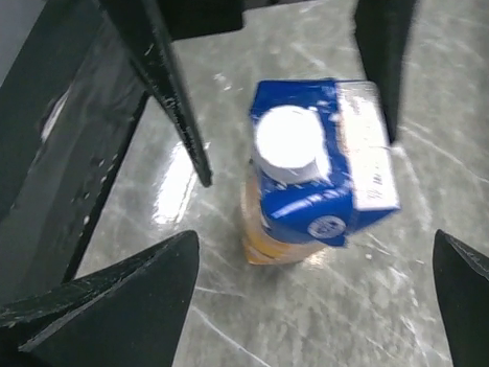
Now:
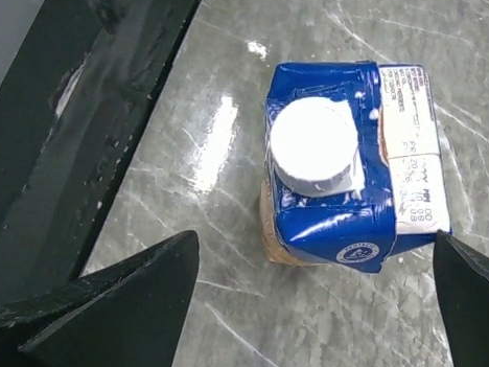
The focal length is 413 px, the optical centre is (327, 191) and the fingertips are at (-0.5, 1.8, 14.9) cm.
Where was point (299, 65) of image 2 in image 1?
[274, 82]
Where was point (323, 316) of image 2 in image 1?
[302, 311]
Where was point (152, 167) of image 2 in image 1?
[135, 183]
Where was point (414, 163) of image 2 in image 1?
[368, 155]
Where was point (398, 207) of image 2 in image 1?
[357, 188]
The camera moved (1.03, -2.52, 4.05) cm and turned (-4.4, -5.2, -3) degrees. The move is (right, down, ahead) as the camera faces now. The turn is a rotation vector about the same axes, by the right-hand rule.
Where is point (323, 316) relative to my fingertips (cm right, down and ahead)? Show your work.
Same point in image 1: (302, 311)
Lens distortion: small
Corrected for the turn = (302, 311) rotated by (4.4, 5.2, 3) degrees = (334, 277)
Parallax in y = 277 - 316 = -39 px
Pixels from centre = 277 - 191 = 86 px
Depth = (focal length × move down - pixels from centre × move ahead) / parallax = (413 × (-2.52) - 86 × 4.05) / (-39) = (-1040.76 - 348.3) / (-39) = -1389.06 / (-39) = 35.6 cm
Right of the camera = (x - centre x) × depth / focal length = (323 - 327) × 35.6 / 413 = -0.3 cm
Down from the camera = (y - centre y) × depth / focal length = (316 - 191) × 35.6 / 413 = 10.8 cm
From the fingertips = (right, down, depth) - fingertips = (-0.3, 10.8, 35.6) - (-0.5, 1.8, 14.9) = (0.2, 9.0, 20.7) cm
Between the fingers? no
